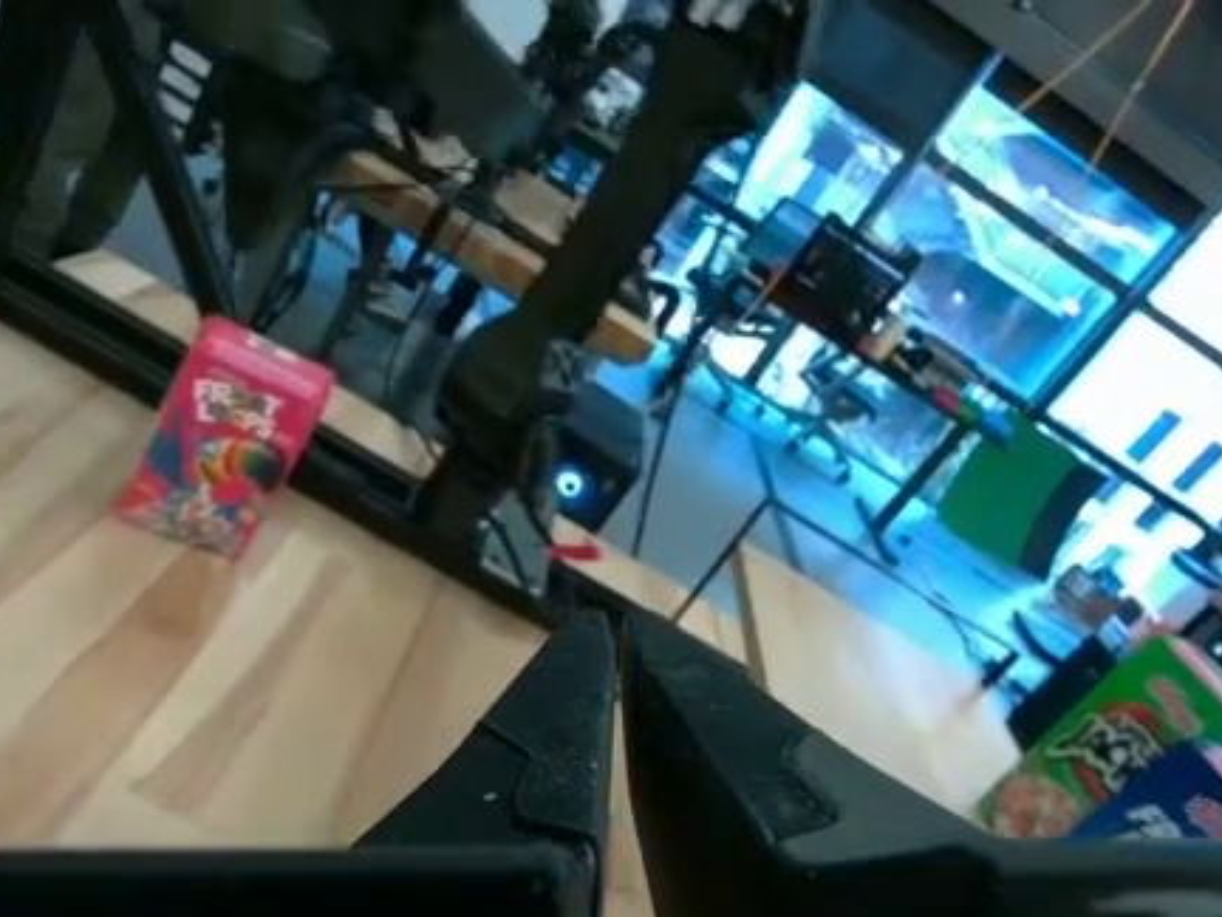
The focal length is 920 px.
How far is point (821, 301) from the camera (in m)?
3.705
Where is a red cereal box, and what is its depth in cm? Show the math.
Position in the image: (247, 397)
Edges: (161, 412), (286, 472)
Span in the image = √((286 - 161)² + (472 - 412)²) = 139 px
Actual span ≈ 7.2 cm
Depth = focal length × actual span / span in the image = 920 × 7.2 / 139 = 47.7 cm
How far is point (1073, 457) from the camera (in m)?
4.077
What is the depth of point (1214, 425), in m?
4.265
